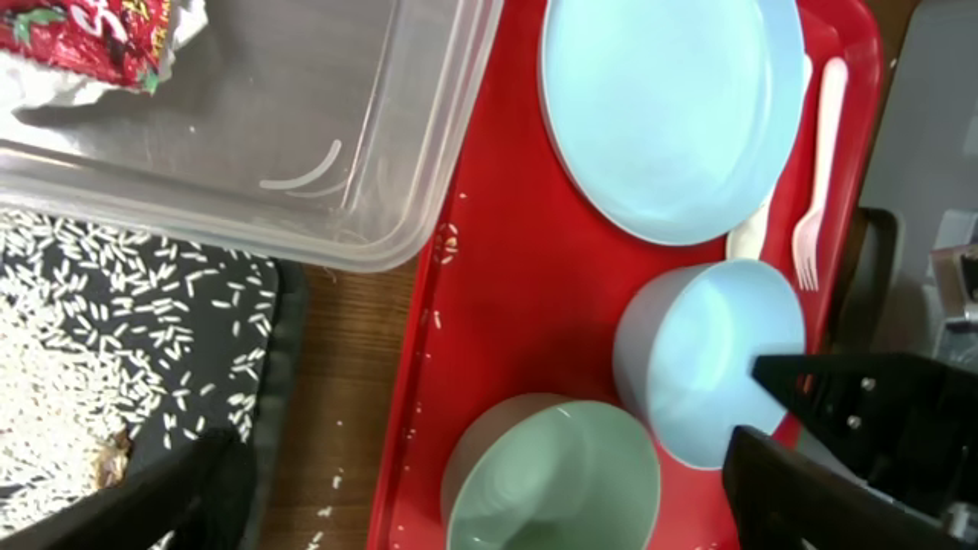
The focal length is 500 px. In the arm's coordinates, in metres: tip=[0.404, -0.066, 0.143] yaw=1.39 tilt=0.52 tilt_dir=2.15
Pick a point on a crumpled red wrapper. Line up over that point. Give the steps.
Crumpled red wrapper: at (92, 37)
Going straight down, the gripper lands at: (361, 314)
Offset right in the image ≈ -0.089 m
Offset up in the image ≈ 0.103 m
Image right, in the arm's axes = (cos(yaw), sin(yaw)) = (cos(1.39), sin(1.39)) = (0.180, 0.984)
Image up, in the arm's axes = (-sin(yaw), cos(yaw)) = (-0.984, 0.180)
Move = offset right × image right + offset up × image up = -0.089 × (0.180, 0.984) + 0.103 × (-0.984, 0.180) = (-0.117, -0.069) m
Target = tip + move = (0.404, -0.066) + (-0.117, -0.069) = (0.287, -0.135) m
Length of the move = √((-0.117)² + (-0.069)²) = 0.136 m
Lined up to begin with (within 0.02 m)? 0.136 ≥ 0.02, so no
